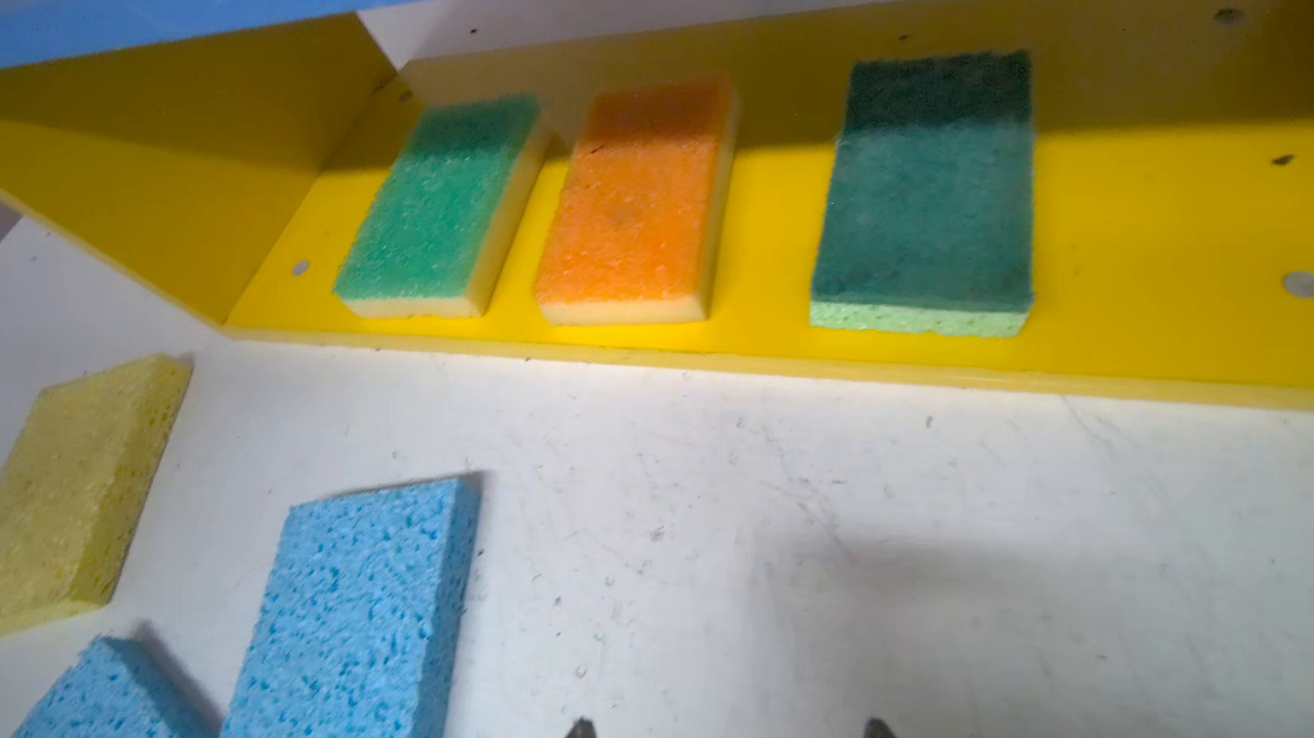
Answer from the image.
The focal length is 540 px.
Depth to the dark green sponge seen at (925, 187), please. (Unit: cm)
19.3 centimetres

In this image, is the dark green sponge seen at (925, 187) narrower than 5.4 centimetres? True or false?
false

